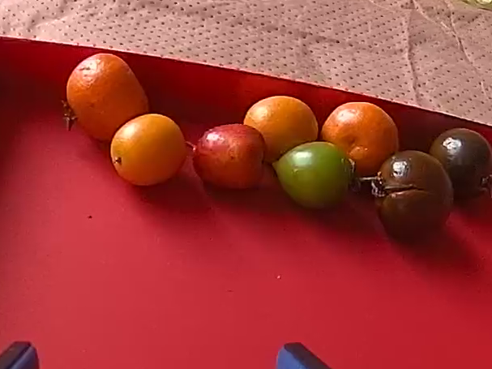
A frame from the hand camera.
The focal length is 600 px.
Seen from the reverse side of a transparent slide of this photo, which side of the red fruit at (227, 154) is the green fruit at (312, 173) on: left or right? left
The arm must reach the green fruit at (312, 173), starting from the red fruit at (227, 154); which direction across the image is that, right or left? right
